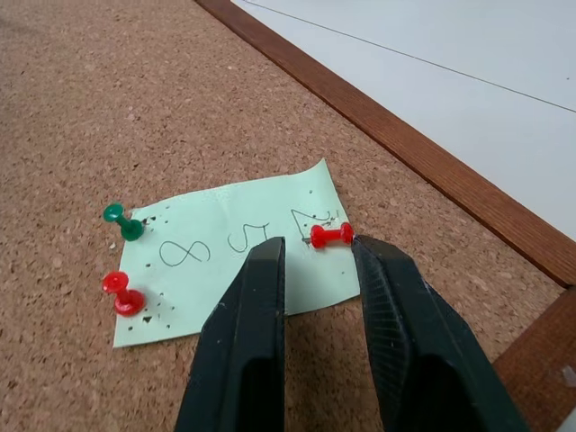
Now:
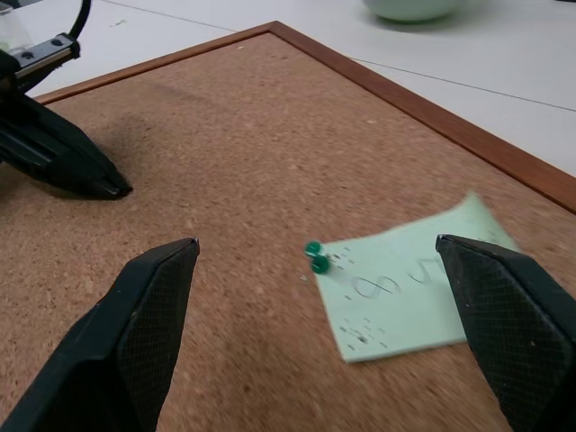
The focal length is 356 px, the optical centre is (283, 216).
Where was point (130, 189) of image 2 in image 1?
out of view
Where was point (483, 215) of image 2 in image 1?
[324, 171]
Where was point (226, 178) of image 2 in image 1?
[46, 129]
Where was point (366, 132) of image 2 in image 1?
[222, 79]
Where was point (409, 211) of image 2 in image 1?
[249, 167]
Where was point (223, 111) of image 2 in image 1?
[62, 48]
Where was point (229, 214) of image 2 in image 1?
[39, 173]
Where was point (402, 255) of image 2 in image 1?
[229, 216]
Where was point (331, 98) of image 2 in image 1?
[193, 39]
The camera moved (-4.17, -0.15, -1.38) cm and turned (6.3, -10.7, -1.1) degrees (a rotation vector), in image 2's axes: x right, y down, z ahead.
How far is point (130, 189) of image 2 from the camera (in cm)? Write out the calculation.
Same point in image 1: out of view, so can't triangulate
Estimated depth ~ 18.8 cm
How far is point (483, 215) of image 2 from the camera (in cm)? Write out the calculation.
Same point in image 1: (324, 171)
Lens distortion: small
Without the rotation = (324, 171) rotated by (-6.3, 10.7, 1.1) degrees = (394, 211)
Parallax in x = 394 - 483 = -89 px
Pixels from centre = 394 - 283 = 111 px
Depth = (focal length * move right - pixels from centre * move ahead) / parallax = (356 * (-4.17) - 111 * (-1.38)) / (-89) = (-1484.52 - (-153.18)) / (-89) = -1331.34 / (-89) = 15.0 cm
